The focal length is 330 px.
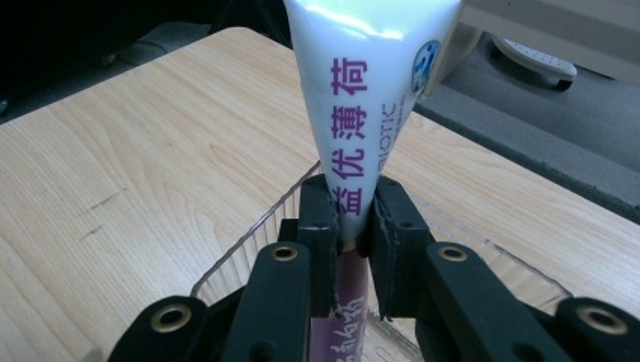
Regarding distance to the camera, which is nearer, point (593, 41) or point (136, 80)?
point (136, 80)

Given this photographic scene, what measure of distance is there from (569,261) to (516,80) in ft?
4.986

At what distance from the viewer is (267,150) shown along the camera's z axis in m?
0.309

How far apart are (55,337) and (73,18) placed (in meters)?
1.431

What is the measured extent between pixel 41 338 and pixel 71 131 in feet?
0.623

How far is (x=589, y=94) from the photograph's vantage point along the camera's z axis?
57.80 inches

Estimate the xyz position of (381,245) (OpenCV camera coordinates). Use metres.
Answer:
(0.016, 0.016, 0.085)

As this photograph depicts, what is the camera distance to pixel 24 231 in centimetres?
23.9

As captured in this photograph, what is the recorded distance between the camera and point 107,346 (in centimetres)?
19.6

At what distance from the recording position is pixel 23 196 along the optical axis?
25.7 centimetres

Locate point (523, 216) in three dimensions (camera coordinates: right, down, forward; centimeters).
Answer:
(17.8, 3.0, 28.3)

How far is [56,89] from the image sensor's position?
4.307 ft

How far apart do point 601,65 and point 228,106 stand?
3.820ft

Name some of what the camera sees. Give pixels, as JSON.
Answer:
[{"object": "tube", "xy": [367, 91]}]

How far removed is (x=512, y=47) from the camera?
1.458 meters

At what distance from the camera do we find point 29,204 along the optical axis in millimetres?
254

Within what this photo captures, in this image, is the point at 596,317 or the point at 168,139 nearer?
the point at 596,317

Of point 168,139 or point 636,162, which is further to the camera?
point 636,162
